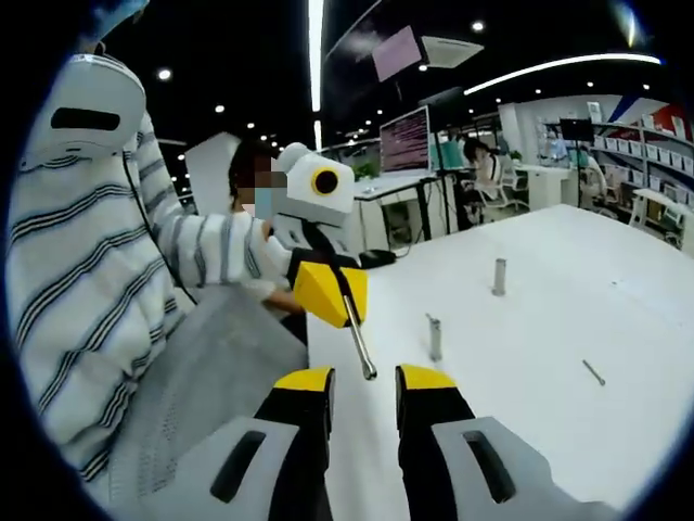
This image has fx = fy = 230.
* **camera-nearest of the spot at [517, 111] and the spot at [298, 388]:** spot at [298, 388]
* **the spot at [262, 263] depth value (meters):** 0.29
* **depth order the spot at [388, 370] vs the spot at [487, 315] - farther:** spot at [487, 315]
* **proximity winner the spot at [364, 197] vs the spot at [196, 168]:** spot at [364, 197]
